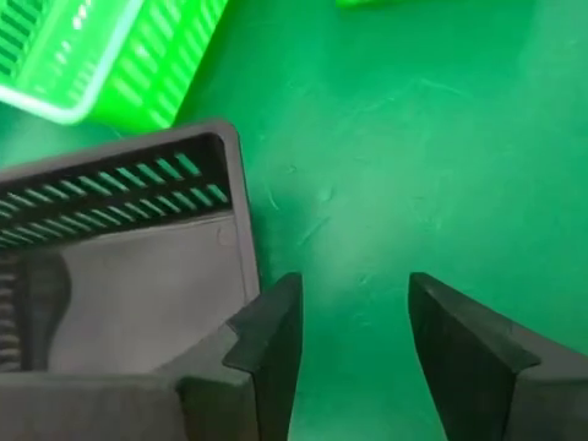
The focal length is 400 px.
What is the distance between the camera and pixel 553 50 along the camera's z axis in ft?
0.52

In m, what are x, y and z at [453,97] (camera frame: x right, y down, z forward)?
(0.067, -0.051, 0.162)

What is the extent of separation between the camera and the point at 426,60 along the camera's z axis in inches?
6.58

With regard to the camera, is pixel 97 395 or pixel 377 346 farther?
pixel 377 346

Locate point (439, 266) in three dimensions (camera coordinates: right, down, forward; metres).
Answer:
(0.056, 0.018, 0.150)

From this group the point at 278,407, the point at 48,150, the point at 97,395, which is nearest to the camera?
the point at 97,395

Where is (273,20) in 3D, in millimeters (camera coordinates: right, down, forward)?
(-9, -93, 185)

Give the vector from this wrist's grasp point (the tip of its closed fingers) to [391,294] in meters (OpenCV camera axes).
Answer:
(0.021, 0.009, 0.043)

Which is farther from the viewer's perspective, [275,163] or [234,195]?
[275,163]

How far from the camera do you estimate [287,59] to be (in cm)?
18.0

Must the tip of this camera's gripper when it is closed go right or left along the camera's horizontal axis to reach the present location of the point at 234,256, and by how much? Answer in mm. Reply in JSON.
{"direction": "left", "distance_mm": 41}

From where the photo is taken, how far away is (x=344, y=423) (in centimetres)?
14.6

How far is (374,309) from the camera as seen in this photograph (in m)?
0.15

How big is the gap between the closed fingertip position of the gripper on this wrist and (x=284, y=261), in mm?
57

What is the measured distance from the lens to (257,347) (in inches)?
2.56

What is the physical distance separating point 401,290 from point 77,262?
0.455ft

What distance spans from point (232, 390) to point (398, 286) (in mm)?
113

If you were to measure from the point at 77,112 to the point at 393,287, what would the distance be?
12.3cm

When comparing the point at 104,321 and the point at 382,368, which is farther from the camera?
the point at 104,321

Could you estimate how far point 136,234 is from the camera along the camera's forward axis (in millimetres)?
176

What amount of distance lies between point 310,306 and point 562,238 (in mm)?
100

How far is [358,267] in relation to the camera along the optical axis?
15.6cm

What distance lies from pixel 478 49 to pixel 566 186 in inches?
2.67

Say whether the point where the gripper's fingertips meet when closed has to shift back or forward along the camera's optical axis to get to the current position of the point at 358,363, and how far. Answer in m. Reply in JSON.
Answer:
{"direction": "forward", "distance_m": 0.041}

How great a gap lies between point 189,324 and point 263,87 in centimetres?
10.7

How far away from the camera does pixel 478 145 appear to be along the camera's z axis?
0.512ft

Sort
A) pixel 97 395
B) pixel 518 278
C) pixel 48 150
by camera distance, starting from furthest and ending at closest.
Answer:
1. pixel 48 150
2. pixel 518 278
3. pixel 97 395
